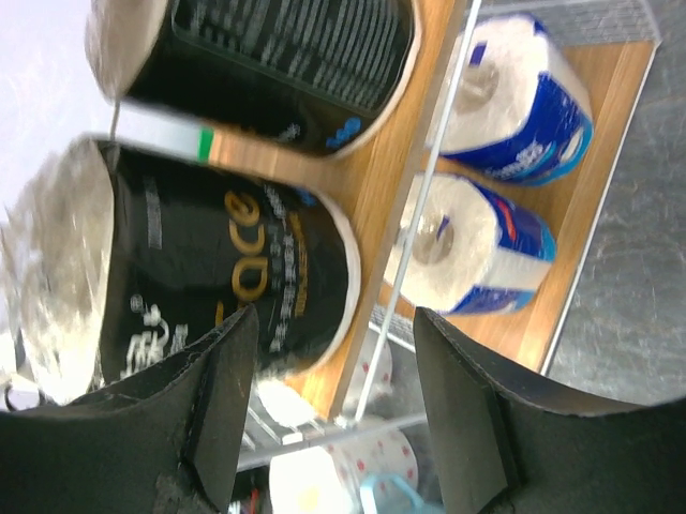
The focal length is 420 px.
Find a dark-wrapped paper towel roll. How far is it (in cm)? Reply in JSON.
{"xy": [308, 75], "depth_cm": 15.4}
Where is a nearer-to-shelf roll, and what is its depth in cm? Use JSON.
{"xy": [482, 259], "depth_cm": 28.2}
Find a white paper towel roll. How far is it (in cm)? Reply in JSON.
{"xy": [520, 127], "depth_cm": 28.1}
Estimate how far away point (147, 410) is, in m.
0.066
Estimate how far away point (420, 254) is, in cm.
32.4
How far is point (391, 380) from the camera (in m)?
0.479
